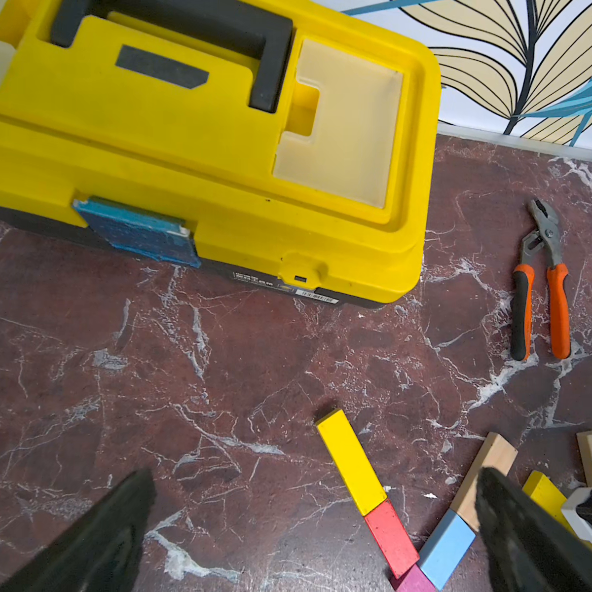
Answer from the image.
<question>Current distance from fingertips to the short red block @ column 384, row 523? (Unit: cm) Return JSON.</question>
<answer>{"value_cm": 28.0}</answer>
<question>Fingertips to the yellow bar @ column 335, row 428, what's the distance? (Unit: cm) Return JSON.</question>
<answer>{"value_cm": 24.4}</answer>
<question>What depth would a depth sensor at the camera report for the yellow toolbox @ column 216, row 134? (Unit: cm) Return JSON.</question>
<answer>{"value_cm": 18.6}</answer>
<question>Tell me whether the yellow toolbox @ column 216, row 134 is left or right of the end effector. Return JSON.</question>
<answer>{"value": "left"}</answer>
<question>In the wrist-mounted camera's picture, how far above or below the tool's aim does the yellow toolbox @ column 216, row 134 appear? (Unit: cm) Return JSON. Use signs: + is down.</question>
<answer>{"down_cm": -7.9}</answer>
